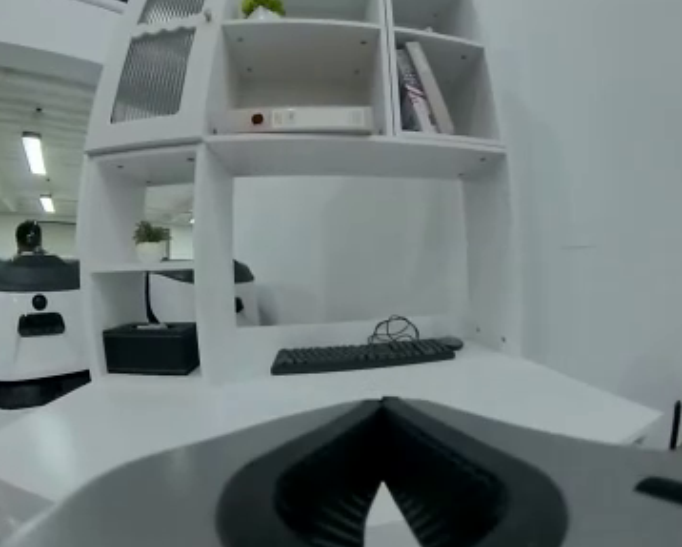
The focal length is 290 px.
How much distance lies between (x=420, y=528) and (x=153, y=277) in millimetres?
1446

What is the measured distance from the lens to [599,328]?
1.956 feet

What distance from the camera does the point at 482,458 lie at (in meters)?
0.061

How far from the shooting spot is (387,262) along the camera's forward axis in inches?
41.60

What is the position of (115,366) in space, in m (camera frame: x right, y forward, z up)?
(-0.508, 0.552, -0.209)

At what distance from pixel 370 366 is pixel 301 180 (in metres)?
1.013

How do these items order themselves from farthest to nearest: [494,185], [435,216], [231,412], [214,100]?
[435,216], [494,185], [214,100], [231,412]

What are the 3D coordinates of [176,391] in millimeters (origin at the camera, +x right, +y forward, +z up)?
(-317, 499, -225)

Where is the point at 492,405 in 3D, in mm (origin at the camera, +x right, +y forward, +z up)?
(234, 392, -211)

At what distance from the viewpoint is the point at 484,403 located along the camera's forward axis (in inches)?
15.76

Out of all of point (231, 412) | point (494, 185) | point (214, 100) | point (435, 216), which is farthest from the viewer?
point (435, 216)

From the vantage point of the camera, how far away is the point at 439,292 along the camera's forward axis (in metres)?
0.927

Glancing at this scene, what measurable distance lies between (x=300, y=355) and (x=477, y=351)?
43.2 centimetres

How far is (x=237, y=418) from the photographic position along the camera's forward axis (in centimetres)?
41.5

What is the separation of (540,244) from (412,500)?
0.844 m

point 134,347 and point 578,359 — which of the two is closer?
point 134,347

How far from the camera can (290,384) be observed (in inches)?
21.54

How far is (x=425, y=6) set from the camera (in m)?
0.681

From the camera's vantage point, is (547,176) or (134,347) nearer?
(134,347)

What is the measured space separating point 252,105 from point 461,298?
2.842 feet

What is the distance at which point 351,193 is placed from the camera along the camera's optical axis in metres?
1.156

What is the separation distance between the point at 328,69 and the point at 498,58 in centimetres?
58.8

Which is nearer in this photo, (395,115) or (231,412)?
(231,412)
